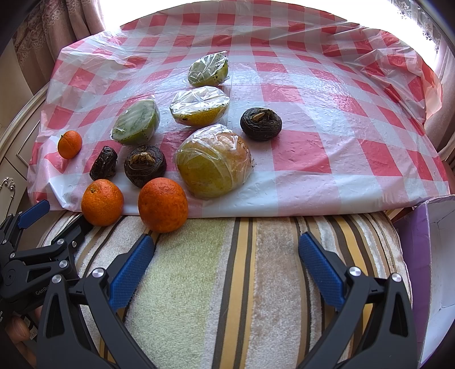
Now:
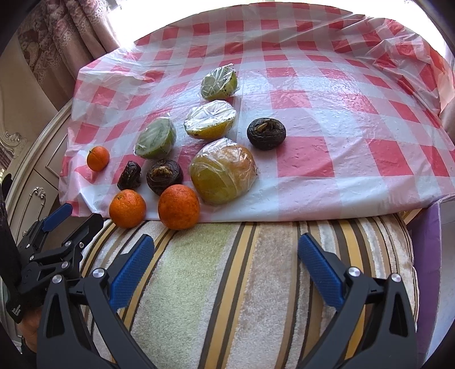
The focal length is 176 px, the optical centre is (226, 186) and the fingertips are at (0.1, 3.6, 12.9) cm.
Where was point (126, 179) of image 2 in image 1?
[101, 167]
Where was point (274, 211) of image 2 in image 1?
[273, 206]
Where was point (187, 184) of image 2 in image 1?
[171, 174]
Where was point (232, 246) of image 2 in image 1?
[231, 245]
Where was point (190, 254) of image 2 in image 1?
[182, 256]
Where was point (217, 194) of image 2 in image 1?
[211, 186]
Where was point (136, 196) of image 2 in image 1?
[112, 188]
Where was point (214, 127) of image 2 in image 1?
[206, 112]
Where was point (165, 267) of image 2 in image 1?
[154, 272]
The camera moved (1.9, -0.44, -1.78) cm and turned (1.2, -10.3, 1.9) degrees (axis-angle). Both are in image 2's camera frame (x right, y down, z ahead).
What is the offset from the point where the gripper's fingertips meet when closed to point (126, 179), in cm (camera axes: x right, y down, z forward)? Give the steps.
In image 1: (101, 167)
Lens distortion: too large to triangulate
Depth by eye ≈ 17.7 cm
Right of the camera ≈ -11.4 cm
Down from the camera ≈ -0.8 cm
From the fingertips = (right, down, depth) - fingertips = (-11.4, -0.8, 17.7) - (0.1, 3.6, 12.9) = (-11.5, -4.4, 4.8) cm
Between the fingers? no
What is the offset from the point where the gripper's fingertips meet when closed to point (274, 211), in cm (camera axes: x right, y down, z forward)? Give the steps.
In image 1: (273, 206)
Lens distortion: small
With the camera's turn undone = (273, 206) rotated by (-1.2, 10.3, -1.9) degrees = (310, 209)
Parallax in x = 310 - 274 = 36 px
Pixels from centre = 310 - 226 = 84 px
Depth = (focal length · move right - pixels from centre · move ahead) / parallax = (176 · 1.9 - 84 · (-1.78)) / 36 = (334.4 - (-149.52)) / 36 = 483.92 / 36 = 13.4 cm
Right of the camera ≈ 3.8 cm
Down from the camera ≈ 2.0 cm
From the fingertips = (right, down, depth) - fingertips = (3.8, 2.0, 13.4) - (0.1, 3.6, 12.9) = (3.7, -1.6, 0.5) cm
Between the fingers? maybe
